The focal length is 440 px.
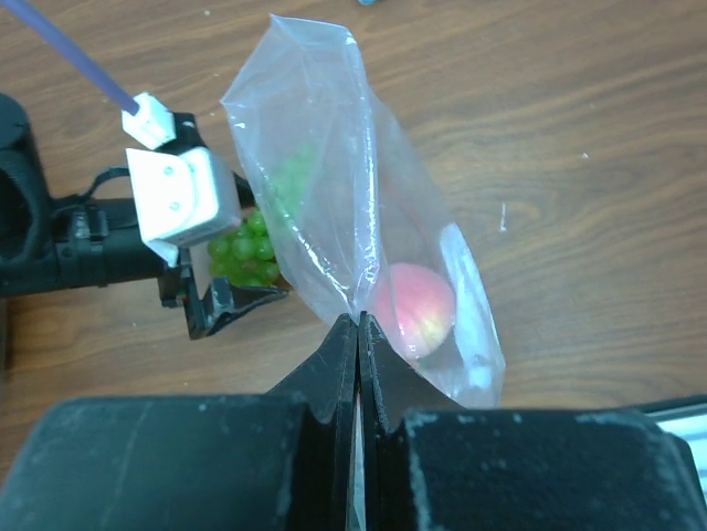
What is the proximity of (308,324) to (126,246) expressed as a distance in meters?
0.174

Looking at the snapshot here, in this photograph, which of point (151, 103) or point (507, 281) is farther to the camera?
point (507, 281)

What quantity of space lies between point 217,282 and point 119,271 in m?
0.066

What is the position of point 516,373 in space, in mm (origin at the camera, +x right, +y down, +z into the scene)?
(131, 85, 367)

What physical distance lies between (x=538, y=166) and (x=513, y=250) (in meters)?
0.073

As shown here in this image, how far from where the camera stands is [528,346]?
0.365 meters

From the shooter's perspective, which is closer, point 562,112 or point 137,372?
point 562,112

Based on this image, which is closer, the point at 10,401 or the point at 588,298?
the point at 588,298

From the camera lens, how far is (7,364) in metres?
0.453

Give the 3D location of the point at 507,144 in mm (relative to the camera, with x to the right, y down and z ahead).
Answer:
(123, -108, 367)

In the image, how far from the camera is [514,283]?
367 millimetres

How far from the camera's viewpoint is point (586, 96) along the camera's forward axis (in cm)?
35.6

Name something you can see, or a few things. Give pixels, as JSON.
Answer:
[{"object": "pink-red peach", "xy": [414, 305]}, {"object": "zip-top bag", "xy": [333, 188]}]

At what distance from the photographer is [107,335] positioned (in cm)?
43.3

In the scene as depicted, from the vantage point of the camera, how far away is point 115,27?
430mm

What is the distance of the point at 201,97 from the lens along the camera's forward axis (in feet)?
1.359

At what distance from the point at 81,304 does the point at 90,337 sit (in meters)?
0.035

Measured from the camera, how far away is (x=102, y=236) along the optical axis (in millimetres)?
263
